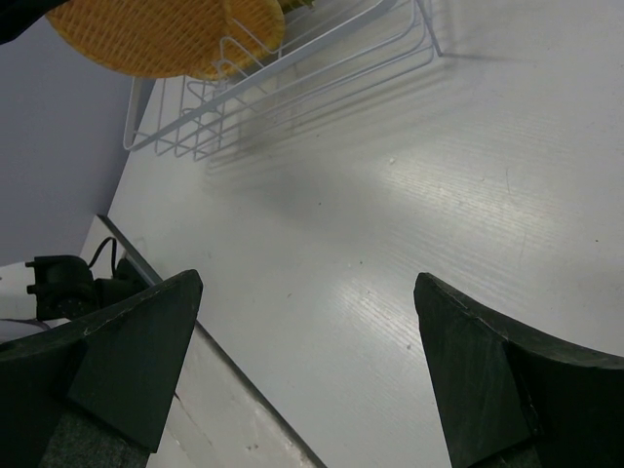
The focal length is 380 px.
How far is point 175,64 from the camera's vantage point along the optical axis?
1.605 feet

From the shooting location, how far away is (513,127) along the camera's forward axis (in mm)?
290

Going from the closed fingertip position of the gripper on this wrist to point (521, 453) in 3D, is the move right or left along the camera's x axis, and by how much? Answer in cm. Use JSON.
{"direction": "right", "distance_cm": 4.4}

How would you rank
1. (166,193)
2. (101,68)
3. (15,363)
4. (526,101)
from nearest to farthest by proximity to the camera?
(15,363)
(526,101)
(166,193)
(101,68)

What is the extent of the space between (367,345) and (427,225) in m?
0.117

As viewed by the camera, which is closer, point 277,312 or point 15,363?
point 15,363

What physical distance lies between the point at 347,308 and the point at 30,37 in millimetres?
715

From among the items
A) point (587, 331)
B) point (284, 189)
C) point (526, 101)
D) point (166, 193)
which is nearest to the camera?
point (587, 331)

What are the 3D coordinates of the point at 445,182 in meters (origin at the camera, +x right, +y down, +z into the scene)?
(0.105, -0.041, 0.319)

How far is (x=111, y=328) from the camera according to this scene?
0.089 m

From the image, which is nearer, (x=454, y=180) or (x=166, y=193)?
(x=454, y=180)

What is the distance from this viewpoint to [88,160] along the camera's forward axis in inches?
30.12

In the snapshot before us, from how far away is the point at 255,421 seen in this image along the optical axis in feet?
1.326

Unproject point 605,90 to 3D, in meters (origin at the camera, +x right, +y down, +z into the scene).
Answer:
(0.193, -0.096, 0.255)

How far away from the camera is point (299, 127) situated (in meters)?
0.449

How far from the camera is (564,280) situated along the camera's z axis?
0.825ft

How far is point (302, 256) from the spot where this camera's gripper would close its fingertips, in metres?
0.258

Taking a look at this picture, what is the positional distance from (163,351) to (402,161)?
283 mm

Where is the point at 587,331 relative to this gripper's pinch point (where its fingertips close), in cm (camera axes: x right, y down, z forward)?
(17.4, 4.4, 8.9)

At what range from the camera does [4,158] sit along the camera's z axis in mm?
676

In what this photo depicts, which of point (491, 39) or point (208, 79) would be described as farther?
point (208, 79)

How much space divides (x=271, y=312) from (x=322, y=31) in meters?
0.333

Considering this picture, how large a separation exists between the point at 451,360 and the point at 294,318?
30.5cm

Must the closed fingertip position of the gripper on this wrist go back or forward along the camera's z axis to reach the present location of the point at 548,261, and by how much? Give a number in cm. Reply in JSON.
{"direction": "forward", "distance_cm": 11.0}

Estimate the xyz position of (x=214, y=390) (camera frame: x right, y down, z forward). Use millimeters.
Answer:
(-127, 190, 459)

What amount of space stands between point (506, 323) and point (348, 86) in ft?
1.200

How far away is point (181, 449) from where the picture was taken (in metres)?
0.482
